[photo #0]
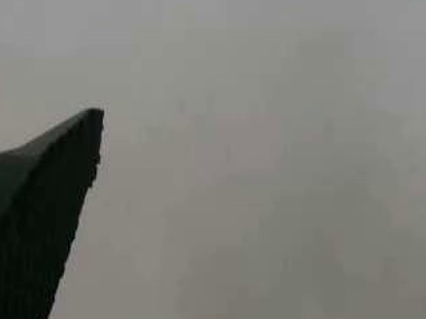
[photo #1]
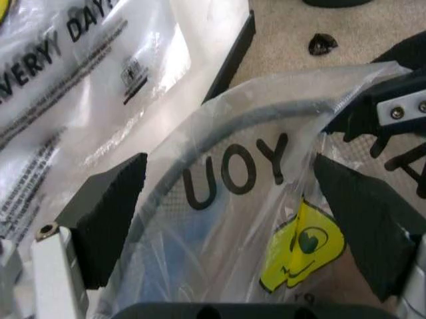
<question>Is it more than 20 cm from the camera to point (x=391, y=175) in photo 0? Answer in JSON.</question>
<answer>{"value": true}</answer>
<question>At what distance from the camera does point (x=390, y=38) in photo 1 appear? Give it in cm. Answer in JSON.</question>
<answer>{"value_cm": 49.3}</answer>
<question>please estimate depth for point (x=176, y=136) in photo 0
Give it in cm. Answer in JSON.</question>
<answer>{"value_cm": 49.2}</answer>
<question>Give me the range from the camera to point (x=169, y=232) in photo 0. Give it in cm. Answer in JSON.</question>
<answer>{"value_cm": 51.8}</answer>
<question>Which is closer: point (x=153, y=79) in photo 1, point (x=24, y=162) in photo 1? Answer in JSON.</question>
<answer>{"value": "point (x=24, y=162) in photo 1"}</answer>
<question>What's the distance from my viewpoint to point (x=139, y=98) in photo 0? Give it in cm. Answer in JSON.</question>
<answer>{"value_cm": 48.7}</answer>
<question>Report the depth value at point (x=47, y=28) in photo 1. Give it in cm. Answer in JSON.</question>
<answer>{"value_cm": 19.0}</answer>
